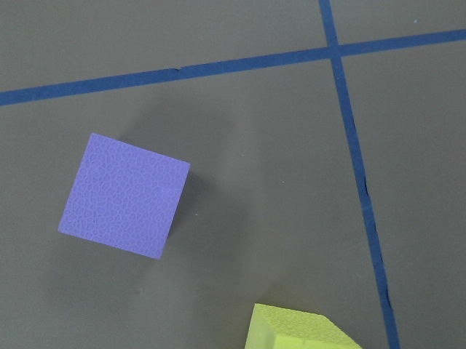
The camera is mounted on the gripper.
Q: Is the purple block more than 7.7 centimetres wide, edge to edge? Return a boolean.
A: False
